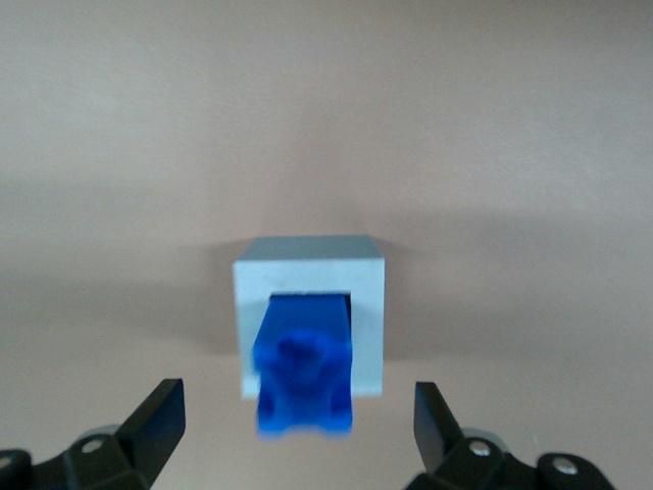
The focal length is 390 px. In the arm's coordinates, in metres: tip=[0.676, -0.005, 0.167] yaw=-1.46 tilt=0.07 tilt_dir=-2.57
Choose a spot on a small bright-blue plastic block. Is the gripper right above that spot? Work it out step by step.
Small bright-blue plastic block: pixel (302, 346)
Where the gripper would land: (308, 346)
Error right in the image ≈ -0.003 m
Error up in the image ≈ 0.000 m
Image right, in the arm's axes = (cos(yaw), sin(yaw)) = (cos(-1.46), sin(-1.46)) = (0.111, -0.994)
Image up, in the arm's axes = (-sin(yaw), cos(yaw)) = (0.994, 0.111)
Move = error right * image right + error up * image up = -0.003 * (0.111, -0.994) + 0.000 * (0.994, 0.111) = (0.000, 0.003) m
New position = tip + move = (0.676, -0.005) + (0.000, 0.003) = (0.676, -0.002) m
Length of the move = sqrt(0.000^2 + 0.003^2) = 0.003 m
Lined up (within 0.02 m)? 0.003 < 0.02, so yes
